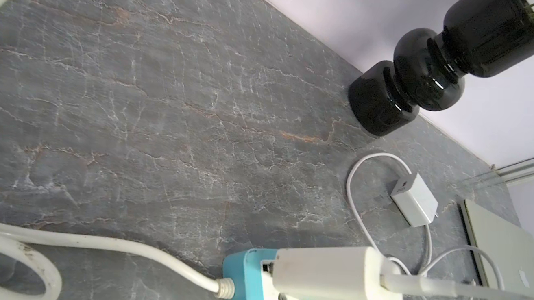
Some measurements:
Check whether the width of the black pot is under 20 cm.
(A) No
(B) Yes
B
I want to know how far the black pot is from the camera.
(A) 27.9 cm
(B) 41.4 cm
A
